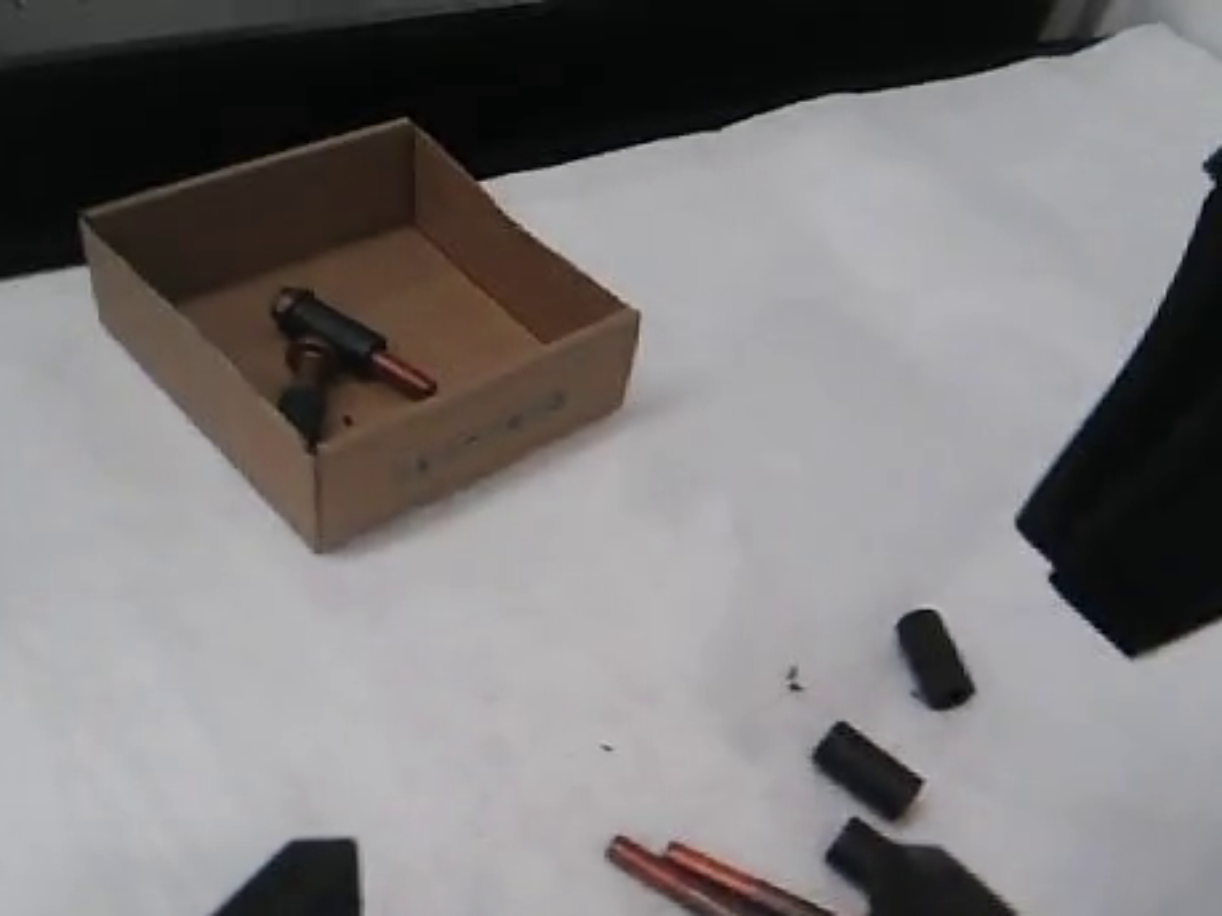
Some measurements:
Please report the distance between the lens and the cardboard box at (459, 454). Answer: Approx. 48.0cm
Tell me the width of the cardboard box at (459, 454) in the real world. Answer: Approx. 15.6cm
